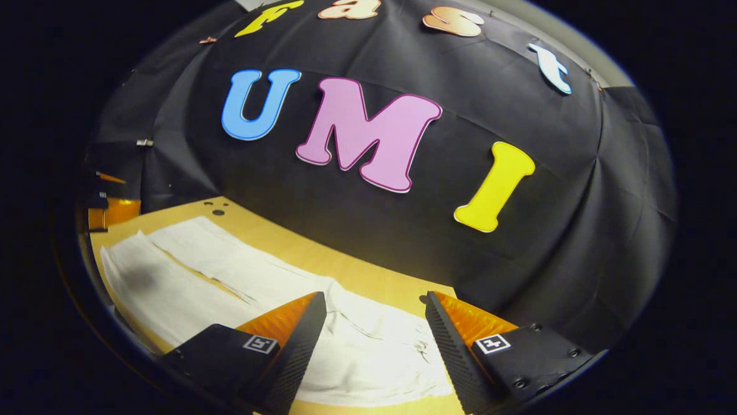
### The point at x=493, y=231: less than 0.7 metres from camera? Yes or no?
yes

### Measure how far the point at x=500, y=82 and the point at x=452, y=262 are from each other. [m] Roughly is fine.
0.53 metres

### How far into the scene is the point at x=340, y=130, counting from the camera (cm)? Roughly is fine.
41 centimetres

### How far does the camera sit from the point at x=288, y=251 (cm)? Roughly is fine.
46 centimetres

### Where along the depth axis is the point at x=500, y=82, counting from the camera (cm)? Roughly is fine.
27 centimetres

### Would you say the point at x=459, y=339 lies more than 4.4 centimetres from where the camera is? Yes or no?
yes

